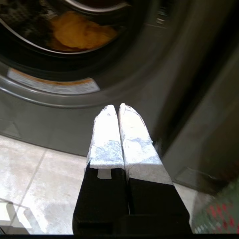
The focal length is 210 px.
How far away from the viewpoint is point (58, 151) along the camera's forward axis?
819 mm

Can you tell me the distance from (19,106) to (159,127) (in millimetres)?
411

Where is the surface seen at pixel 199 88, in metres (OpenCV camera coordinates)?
(0.182, -0.069, 0.510)

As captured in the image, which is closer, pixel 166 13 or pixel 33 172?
pixel 166 13

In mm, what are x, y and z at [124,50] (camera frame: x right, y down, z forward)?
(9, -144, 449)

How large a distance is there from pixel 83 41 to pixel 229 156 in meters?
0.584

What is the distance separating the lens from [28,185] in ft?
2.394

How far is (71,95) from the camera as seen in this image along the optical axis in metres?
0.565

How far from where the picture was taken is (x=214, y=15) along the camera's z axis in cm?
35.8

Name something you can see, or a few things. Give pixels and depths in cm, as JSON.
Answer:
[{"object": "mustard garment", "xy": [80, 32], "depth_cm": 74.3}]

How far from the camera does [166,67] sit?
42.9cm

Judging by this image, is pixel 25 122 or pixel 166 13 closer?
pixel 166 13

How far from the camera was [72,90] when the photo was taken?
1.831 ft

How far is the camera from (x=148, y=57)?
17.81 inches

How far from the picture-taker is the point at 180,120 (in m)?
0.601

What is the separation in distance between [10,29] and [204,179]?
2.541 feet

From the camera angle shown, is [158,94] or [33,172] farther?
[33,172]
